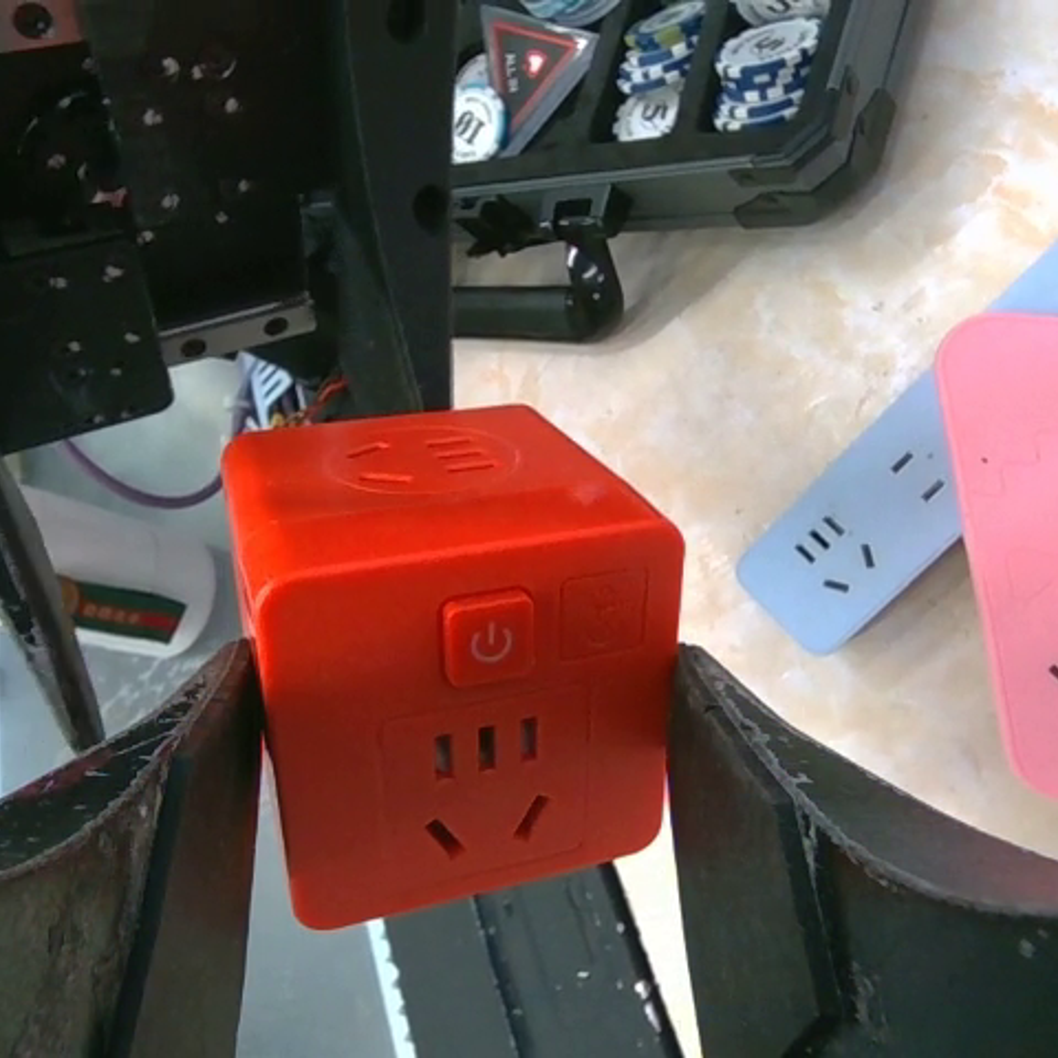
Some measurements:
Prompt: depth from camera for the orange power strip
Response: 12.1 cm

Prompt: Judging by the image, how wide do you think the orange power strip is?
Response: 5.6 cm

